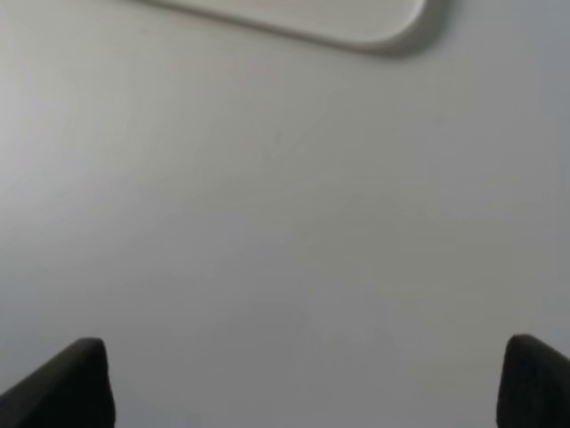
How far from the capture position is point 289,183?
0.341 m

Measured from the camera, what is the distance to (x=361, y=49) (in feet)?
1.171

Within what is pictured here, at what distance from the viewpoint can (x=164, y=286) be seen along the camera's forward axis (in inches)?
13.25

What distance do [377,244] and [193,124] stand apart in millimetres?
145

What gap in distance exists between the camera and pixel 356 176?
1.100 feet

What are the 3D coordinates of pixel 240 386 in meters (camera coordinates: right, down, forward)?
(-0.027, 0.097, 0.310)

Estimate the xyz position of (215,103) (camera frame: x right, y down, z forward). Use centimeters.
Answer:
(-4.8, -7.5, 36.3)

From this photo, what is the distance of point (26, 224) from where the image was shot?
1.189 feet

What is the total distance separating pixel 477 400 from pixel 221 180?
19.7cm

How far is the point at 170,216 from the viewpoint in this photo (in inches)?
13.68

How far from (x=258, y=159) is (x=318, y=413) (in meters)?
0.157

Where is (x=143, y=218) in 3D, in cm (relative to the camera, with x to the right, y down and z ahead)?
(-9.2, 0.2, 35.0)

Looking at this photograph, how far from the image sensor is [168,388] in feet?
1.039

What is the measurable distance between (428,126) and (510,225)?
77mm

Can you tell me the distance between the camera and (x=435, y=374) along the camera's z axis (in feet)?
0.976

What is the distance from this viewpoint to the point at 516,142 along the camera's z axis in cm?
32.5

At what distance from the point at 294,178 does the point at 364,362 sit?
118mm

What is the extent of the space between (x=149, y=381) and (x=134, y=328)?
3.3 centimetres
